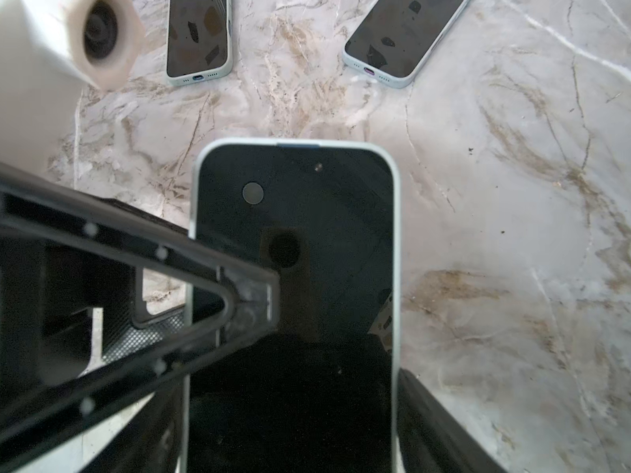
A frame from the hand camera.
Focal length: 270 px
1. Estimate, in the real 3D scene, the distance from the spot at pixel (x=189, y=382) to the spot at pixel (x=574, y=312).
24 centimetres
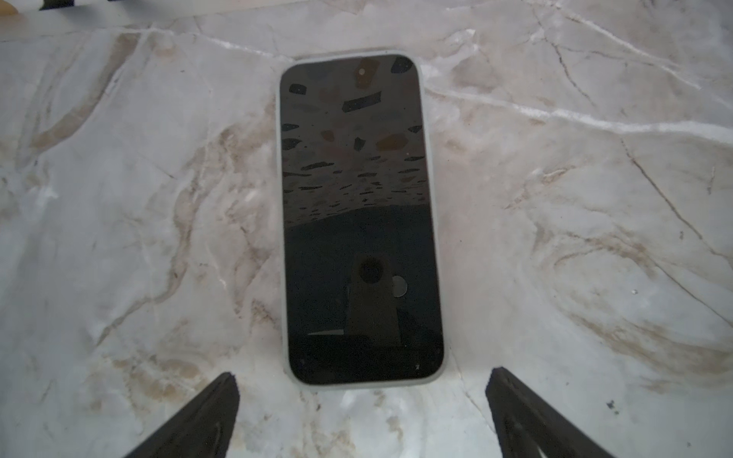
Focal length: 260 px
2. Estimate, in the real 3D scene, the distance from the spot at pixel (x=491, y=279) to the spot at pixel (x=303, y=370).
10 centimetres
